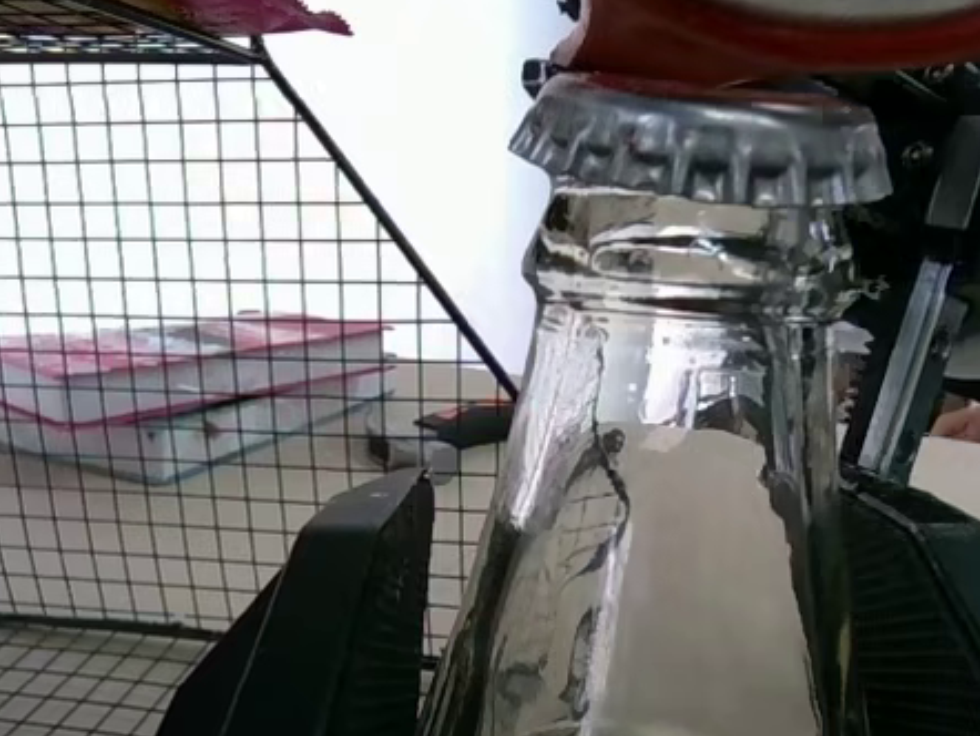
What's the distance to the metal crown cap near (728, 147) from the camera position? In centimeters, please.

6.8

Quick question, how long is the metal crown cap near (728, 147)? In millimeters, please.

31

